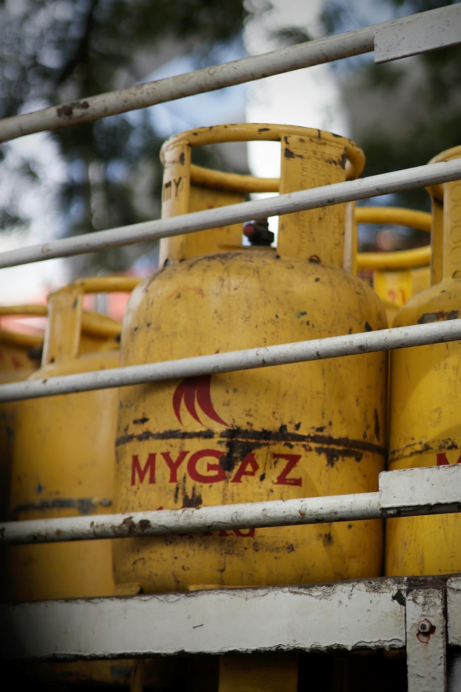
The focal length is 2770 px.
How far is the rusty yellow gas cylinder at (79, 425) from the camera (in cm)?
321.3
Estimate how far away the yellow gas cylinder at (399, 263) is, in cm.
353.3
